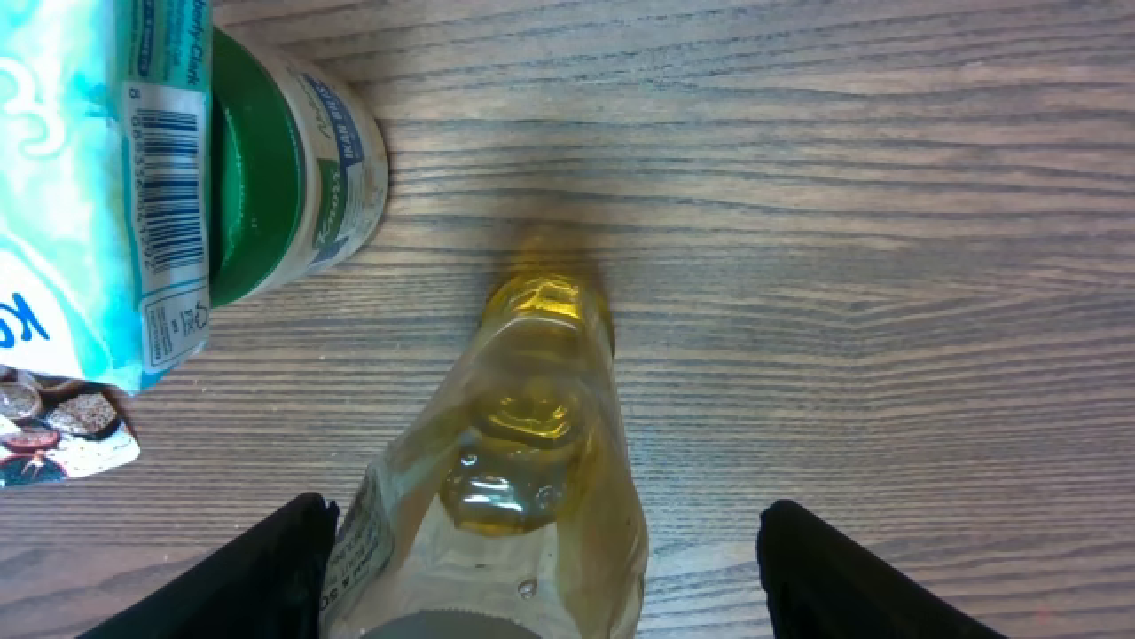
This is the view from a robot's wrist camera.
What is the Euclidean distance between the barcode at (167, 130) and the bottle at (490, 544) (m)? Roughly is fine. 0.08
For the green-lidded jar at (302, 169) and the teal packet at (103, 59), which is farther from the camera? green-lidded jar
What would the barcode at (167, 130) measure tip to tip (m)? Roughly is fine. 0.03
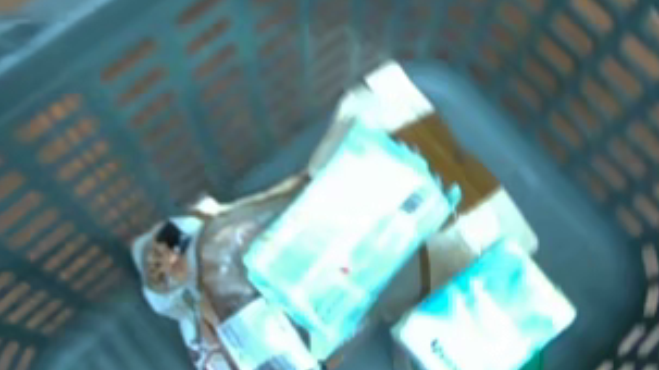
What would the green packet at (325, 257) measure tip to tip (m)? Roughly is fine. 0.12
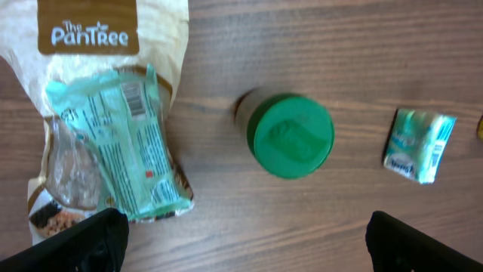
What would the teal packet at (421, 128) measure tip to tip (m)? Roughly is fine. 0.08
